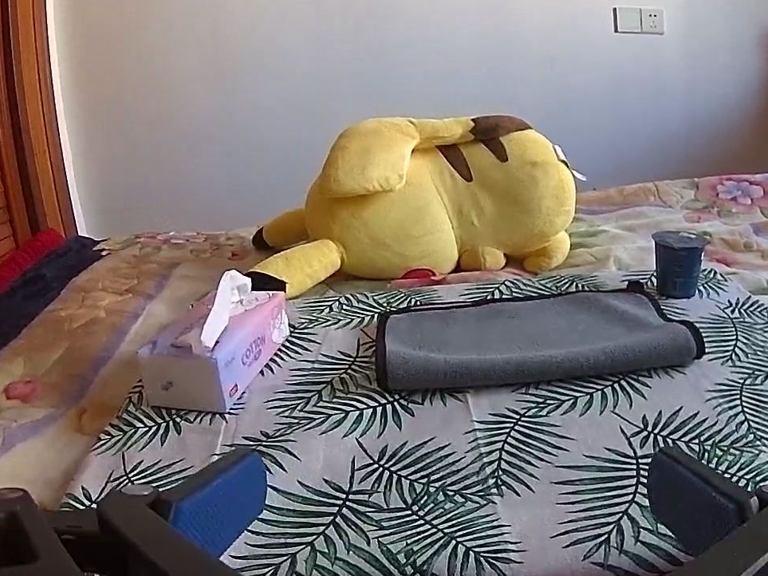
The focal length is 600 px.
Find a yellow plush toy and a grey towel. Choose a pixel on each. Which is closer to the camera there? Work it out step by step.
Yellow plush toy: at (439, 195), depth ≈ 78.8 cm
Grey towel: at (581, 333), depth ≈ 55.1 cm
Comparison: 55.1 < 78.8
Answer: grey towel
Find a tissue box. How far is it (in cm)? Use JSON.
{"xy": [183, 380], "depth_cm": 45.8}
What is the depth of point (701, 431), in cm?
41.0
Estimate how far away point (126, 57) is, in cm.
152.3
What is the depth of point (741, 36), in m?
1.65
